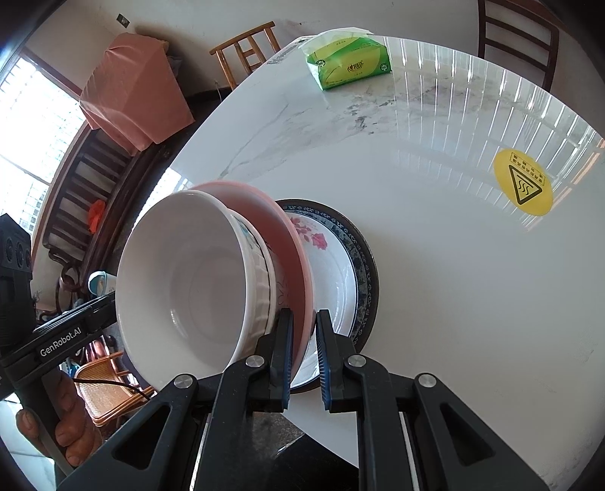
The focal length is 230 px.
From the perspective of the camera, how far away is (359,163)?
249 mm

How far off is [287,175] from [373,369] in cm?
25.8

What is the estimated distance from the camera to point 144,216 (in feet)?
0.41

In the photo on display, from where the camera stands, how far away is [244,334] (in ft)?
0.30

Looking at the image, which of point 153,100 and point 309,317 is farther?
point 153,100

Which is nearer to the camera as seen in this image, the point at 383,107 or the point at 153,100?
the point at 383,107

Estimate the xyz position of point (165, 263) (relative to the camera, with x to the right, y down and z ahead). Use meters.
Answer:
(-0.095, 0.005, 0.145)

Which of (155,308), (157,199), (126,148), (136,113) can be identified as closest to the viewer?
(155,308)

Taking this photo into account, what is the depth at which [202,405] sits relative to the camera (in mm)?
62

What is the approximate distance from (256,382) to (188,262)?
0.11 m

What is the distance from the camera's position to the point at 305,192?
0.867 ft

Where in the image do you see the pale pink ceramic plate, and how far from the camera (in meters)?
(287, 242), 0.124 meters

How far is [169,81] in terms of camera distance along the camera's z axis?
4.172 ft

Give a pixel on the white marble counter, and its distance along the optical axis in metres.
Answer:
(435, 283), 0.186 metres

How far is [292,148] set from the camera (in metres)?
0.29

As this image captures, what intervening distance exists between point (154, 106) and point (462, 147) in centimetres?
210.0

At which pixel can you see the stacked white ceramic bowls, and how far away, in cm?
[189, 280], 15.1 cm

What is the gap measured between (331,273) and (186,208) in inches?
4.98

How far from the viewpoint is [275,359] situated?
0.08 meters

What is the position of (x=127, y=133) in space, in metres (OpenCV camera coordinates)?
(-1.485, -1.062, 1.372)
